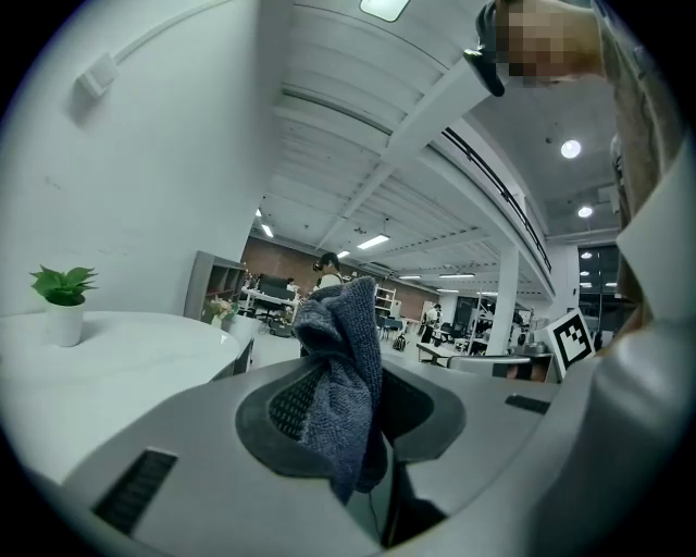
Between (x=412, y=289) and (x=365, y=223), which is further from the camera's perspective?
(x=412, y=289)

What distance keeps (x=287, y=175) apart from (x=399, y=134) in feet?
6.33

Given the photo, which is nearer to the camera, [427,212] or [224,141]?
[224,141]

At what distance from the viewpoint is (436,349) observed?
108.42 inches

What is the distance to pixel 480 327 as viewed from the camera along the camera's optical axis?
262.6 centimetres

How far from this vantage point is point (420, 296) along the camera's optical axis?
4906mm

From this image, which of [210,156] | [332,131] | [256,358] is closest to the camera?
[210,156]

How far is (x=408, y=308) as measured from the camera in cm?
480.2

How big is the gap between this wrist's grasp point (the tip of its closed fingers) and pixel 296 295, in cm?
416.9

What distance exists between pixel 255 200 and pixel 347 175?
4.302 feet

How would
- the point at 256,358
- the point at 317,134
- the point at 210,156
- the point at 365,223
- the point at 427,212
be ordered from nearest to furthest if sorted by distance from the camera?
the point at 210,156 → the point at 317,134 → the point at 256,358 → the point at 427,212 → the point at 365,223

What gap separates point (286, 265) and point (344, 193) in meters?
3.02

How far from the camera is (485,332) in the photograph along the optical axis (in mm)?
2389

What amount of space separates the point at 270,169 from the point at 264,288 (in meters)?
2.65

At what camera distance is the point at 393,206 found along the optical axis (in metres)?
2.62

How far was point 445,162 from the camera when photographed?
1.41 metres

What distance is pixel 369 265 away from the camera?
4.82 m

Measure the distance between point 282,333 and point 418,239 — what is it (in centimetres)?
373.5

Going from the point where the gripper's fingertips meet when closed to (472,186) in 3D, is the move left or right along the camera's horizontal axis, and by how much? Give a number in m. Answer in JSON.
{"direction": "right", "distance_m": 1.518}

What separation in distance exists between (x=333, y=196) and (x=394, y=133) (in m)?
1.67

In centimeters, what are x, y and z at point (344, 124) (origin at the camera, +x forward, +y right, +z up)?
(120.8, -1.5, 140.4)

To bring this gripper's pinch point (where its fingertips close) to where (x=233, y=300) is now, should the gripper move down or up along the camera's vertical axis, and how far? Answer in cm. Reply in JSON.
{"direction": "down", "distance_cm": 22.5}

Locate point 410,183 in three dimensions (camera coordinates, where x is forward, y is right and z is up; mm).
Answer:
(1956, 868, 1239)

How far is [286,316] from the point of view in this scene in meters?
3.57

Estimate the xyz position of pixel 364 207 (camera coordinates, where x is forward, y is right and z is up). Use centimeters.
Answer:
(287.5, 34.8, 125.3)

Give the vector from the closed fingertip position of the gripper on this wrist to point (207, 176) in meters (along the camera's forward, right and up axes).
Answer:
(0.593, -0.820, 0.632)

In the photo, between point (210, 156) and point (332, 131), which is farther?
point (332, 131)
